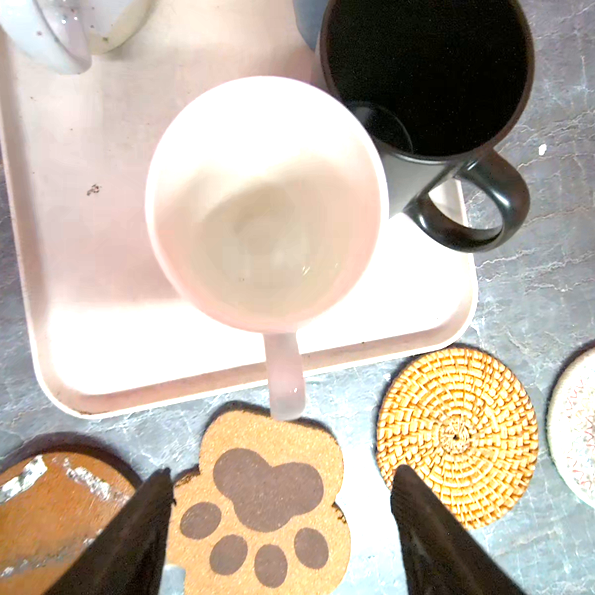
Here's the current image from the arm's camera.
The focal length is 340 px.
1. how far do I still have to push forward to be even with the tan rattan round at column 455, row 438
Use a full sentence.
The approach depth from the fingertips to the tan rattan round at column 455, row 438 is about 0.092 m.
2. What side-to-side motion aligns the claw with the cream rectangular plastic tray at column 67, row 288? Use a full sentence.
Relative to the jaws, the side-to-side position of the cream rectangular plastic tray at column 67, row 288 is 0.130 m left.
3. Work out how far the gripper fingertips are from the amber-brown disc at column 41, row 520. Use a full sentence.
From the end effector fingertips to the amber-brown disc at column 41, row 520 it is 0.185 m.
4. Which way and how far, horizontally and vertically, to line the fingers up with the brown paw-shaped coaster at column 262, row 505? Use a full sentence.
The horizontal and vertical correction to target the brown paw-shaped coaster at column 262, row 505 is 0.011 m left and 0.114 m down.
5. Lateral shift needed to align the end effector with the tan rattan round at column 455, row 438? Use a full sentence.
The sideways correction needed to align the end effector with the tan rattan round at column 455, row 438 is 0.114 m right.
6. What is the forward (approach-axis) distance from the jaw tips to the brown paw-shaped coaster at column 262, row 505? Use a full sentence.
To be level with the brown paw-shaped coaster at column 262, row 505, the gripper must still advance 0.070 m.
